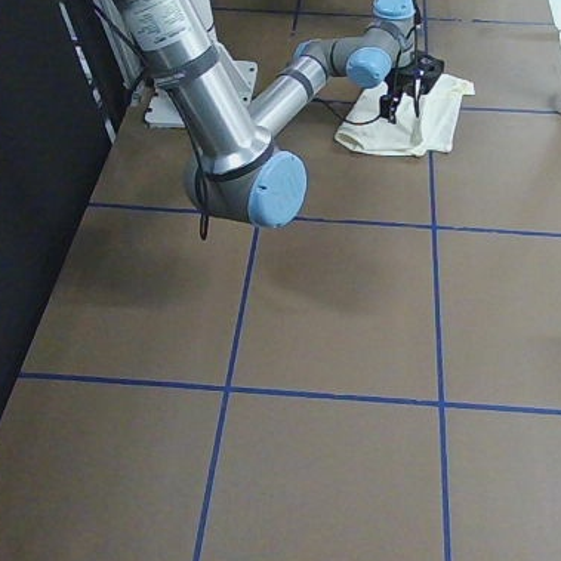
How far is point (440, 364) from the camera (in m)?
1.048
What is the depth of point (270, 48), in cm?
161.5
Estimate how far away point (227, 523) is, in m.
0.892
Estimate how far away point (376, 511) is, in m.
0.903
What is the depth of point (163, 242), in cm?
121.3
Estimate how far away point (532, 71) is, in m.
1.556
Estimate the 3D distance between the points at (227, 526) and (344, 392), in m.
0.292
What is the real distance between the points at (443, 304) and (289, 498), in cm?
47.1
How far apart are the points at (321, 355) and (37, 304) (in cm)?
61.1
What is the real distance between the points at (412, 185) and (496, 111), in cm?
35.6
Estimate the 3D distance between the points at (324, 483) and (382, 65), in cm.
75.3
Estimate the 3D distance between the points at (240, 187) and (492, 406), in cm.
61.1
